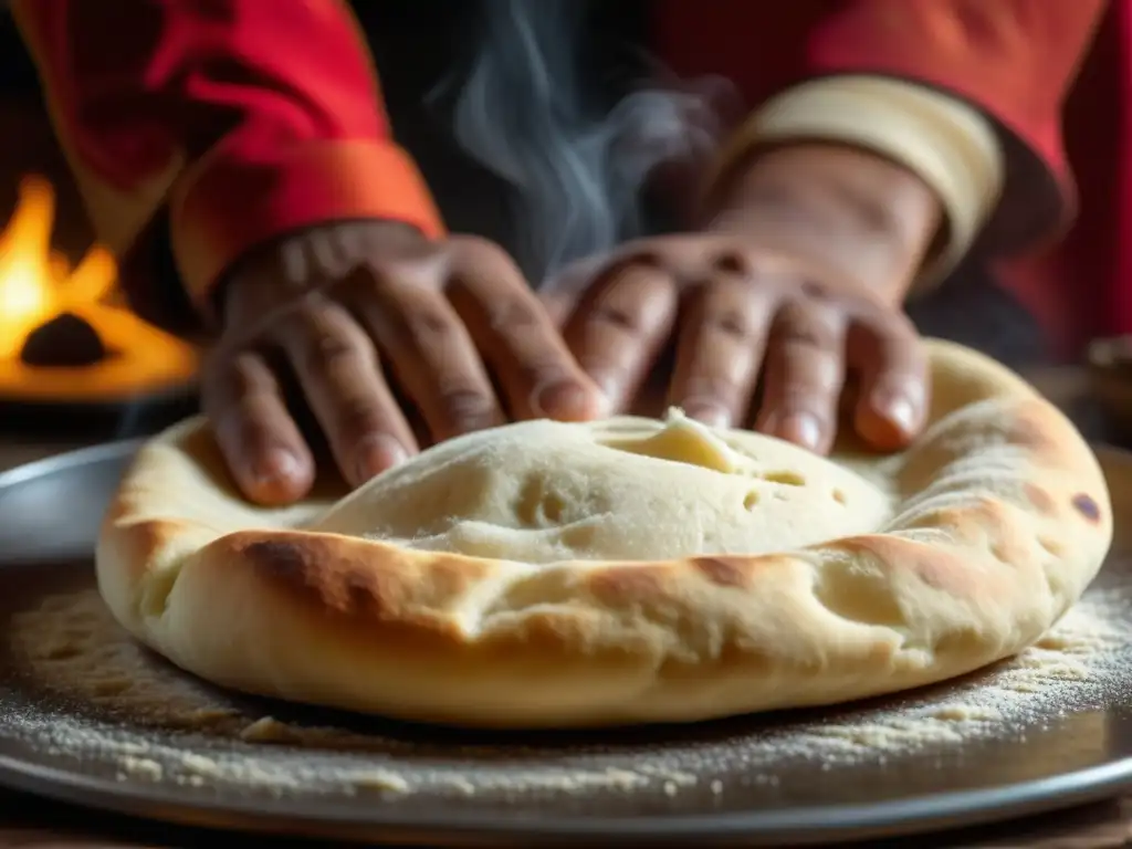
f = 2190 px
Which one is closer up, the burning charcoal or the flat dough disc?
flat dough disc
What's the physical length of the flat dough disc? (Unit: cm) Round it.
23
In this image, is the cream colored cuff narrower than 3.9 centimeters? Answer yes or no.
no
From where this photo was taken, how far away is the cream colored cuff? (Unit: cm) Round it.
78
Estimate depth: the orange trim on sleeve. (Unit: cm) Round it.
74
